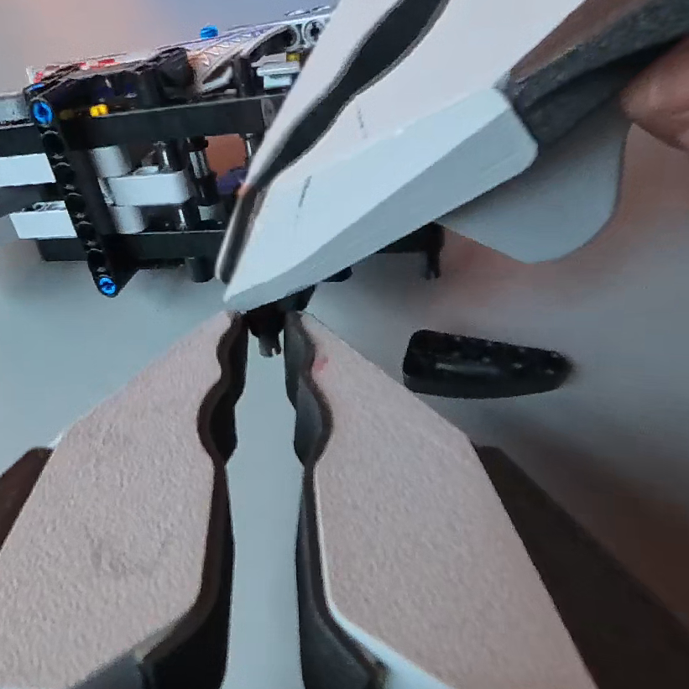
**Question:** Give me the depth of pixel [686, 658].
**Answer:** 7.0 cm from the camera.

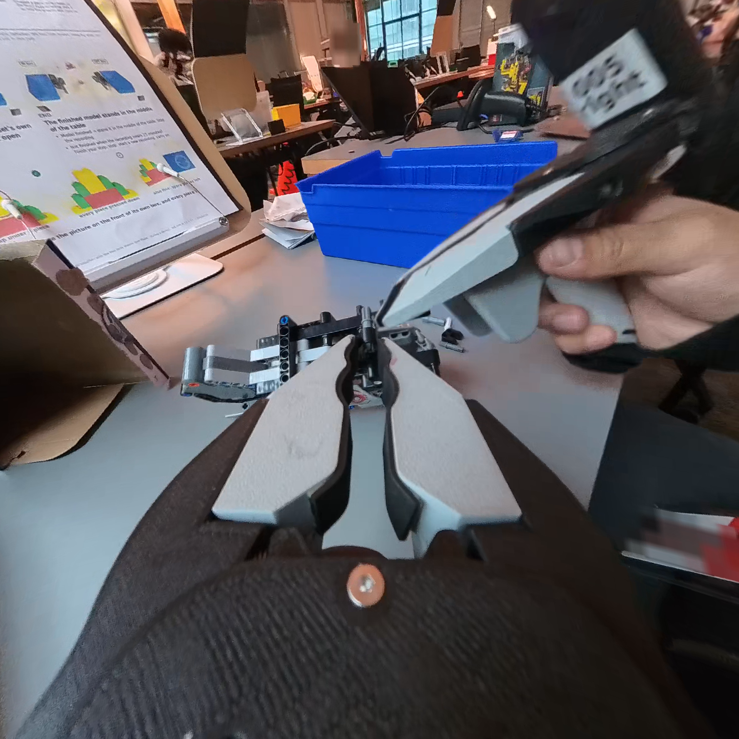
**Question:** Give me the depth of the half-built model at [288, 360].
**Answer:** 19.0 cm from the camera.

